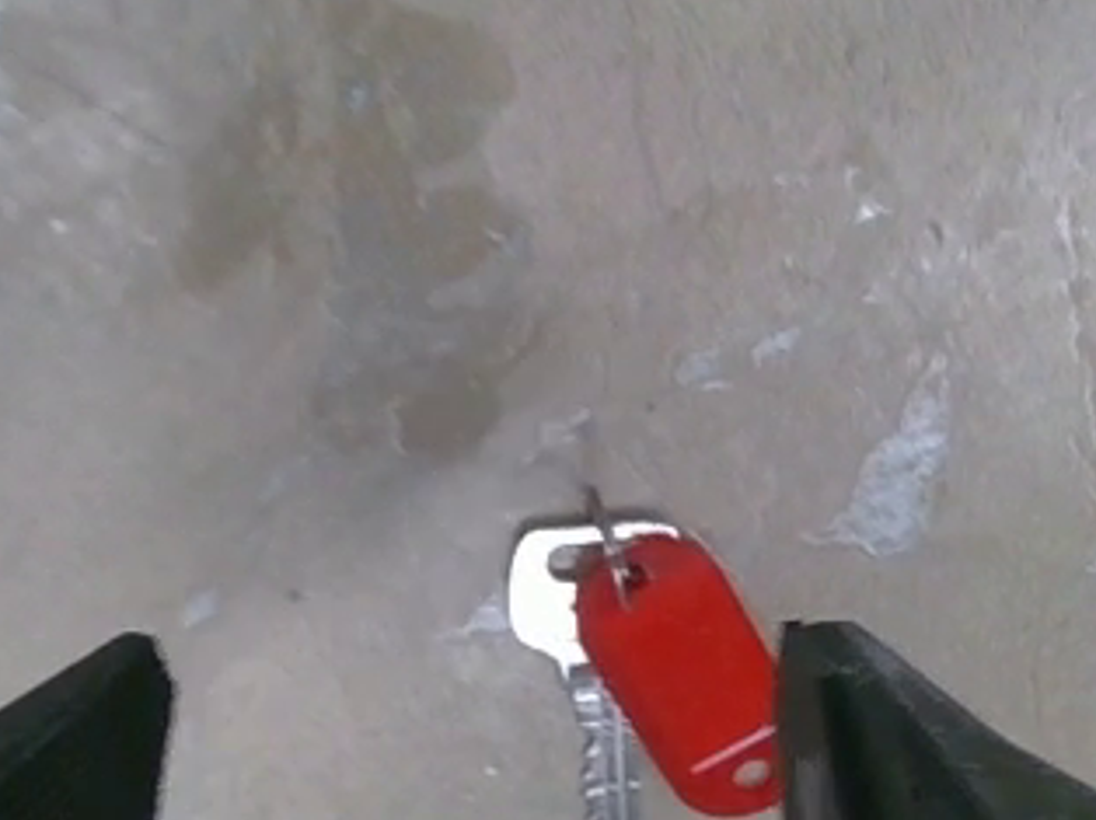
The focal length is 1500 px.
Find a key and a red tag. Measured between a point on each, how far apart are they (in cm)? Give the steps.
Key: pixel (553, 553), depth ≈ 20.5 cm
Red tag: pixel (675, 647), depth ≈ 20.8 cm
Difference in the image plane ≈ 2.2 cm
Depth difference = 20.8 − 20.5 = 0.3 cm
Total distance = √(difference in the image plane² + depth difference²) = √(2.2² + 0.3²) = 2.2 cm
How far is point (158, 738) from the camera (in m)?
0.151
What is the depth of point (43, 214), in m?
0.184
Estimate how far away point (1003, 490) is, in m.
0.209
